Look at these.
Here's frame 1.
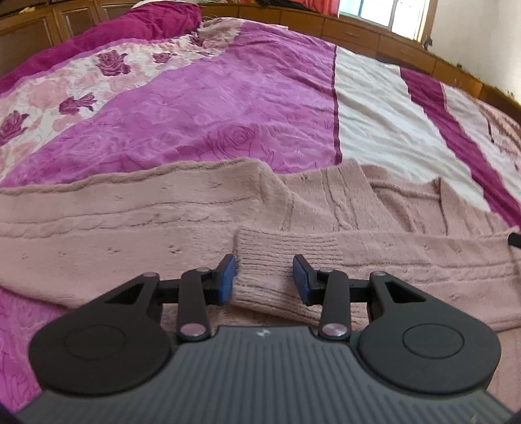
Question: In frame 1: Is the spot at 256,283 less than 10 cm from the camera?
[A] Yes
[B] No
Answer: B

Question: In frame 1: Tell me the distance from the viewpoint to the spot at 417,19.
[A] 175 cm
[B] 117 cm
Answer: A

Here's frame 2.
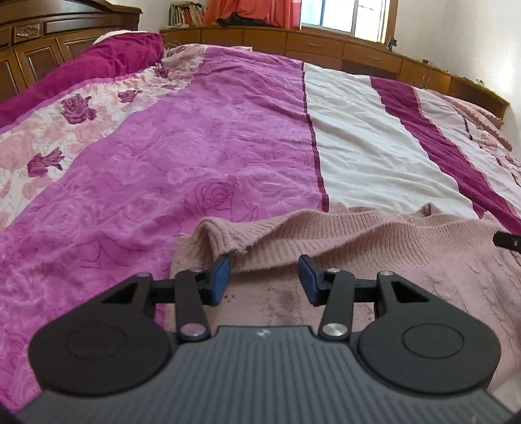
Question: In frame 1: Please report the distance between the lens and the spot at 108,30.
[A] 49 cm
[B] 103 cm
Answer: A

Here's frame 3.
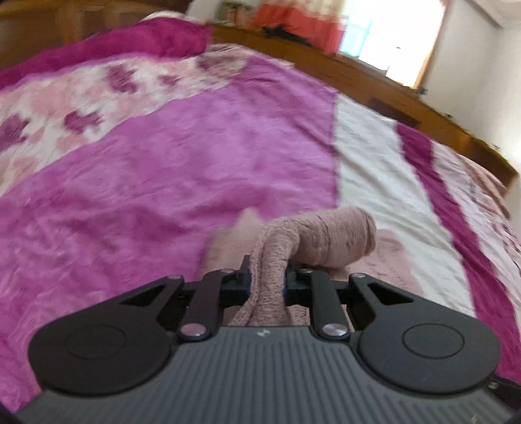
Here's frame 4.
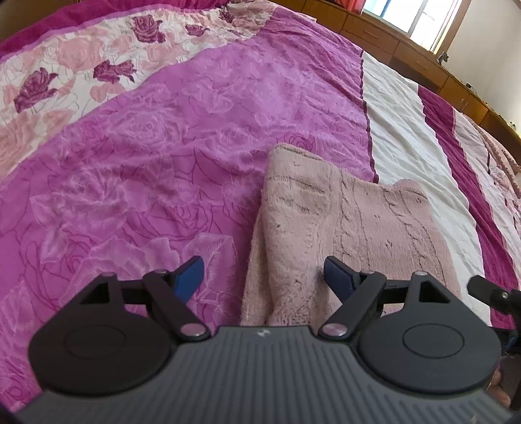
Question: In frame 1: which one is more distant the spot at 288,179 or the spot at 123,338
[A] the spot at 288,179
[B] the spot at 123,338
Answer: A

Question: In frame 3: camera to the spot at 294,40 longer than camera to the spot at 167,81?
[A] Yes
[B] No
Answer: A

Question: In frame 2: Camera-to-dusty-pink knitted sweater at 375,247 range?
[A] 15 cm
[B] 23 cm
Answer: B

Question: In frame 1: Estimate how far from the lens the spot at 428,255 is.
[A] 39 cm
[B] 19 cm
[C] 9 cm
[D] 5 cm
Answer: B

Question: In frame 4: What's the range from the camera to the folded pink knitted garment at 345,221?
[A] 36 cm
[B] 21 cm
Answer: B

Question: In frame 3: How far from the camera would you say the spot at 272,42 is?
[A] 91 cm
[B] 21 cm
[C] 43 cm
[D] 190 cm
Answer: D

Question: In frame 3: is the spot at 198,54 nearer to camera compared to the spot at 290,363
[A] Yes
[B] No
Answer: B

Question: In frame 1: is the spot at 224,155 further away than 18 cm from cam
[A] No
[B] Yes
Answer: B

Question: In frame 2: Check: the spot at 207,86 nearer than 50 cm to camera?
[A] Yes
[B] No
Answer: B

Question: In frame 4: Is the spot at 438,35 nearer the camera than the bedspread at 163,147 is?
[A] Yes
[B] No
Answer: B

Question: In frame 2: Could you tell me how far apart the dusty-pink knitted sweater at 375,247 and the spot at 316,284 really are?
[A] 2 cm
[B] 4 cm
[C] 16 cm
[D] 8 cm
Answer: C

